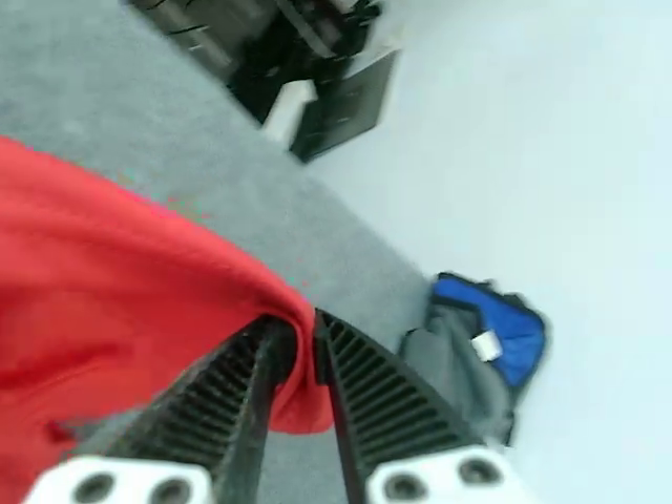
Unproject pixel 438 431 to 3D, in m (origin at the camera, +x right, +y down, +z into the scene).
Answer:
(0.020, 0.033, 0.087)

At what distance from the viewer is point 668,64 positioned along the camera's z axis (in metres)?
0.501

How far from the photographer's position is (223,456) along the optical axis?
0.267 feet

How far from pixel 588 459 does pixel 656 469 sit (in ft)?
0.162

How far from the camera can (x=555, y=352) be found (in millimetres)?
452

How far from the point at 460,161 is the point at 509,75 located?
0.142 metres

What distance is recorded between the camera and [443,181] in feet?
2.201

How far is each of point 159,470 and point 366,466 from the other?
33 millimetres

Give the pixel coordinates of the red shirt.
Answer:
(117, 273)

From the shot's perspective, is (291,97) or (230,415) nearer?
(230,415)

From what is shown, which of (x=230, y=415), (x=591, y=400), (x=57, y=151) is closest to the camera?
(x=230, y=415)

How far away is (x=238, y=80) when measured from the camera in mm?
1107

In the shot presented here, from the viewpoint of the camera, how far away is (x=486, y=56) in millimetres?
728

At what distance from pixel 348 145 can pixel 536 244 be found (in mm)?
461

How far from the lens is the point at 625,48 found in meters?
0.552

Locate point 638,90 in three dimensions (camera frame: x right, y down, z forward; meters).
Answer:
(0.333, -0.168, 0.514)

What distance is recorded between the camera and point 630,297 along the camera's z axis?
428mm

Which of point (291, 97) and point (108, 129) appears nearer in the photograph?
point (108, 129)
